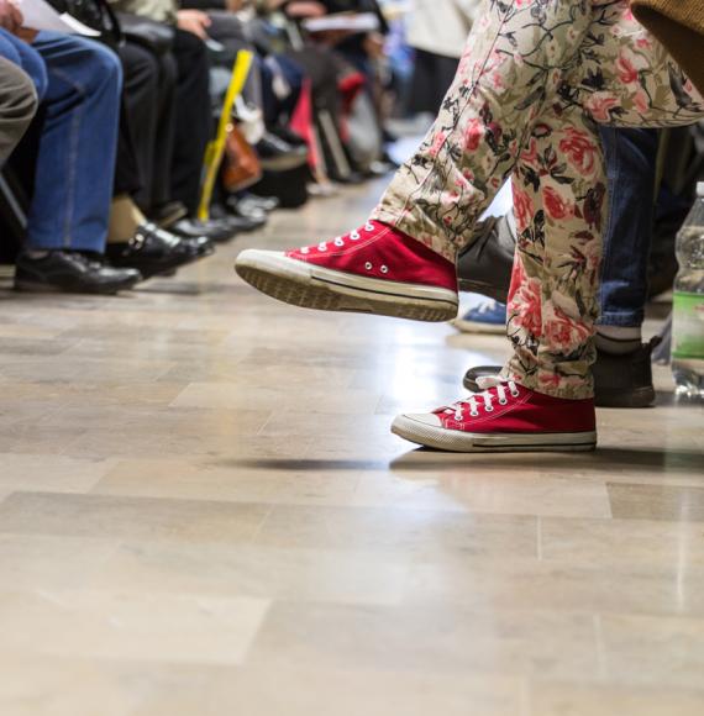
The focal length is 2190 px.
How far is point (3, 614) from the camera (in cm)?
238.6
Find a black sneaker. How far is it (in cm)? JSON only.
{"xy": [608, 378], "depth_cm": 327.6}
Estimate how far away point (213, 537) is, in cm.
258.6
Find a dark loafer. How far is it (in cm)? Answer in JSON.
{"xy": [72, 274], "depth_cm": 416.6}
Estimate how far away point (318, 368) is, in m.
3.460
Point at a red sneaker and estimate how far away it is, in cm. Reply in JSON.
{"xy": [358, 275], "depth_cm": 275.0}
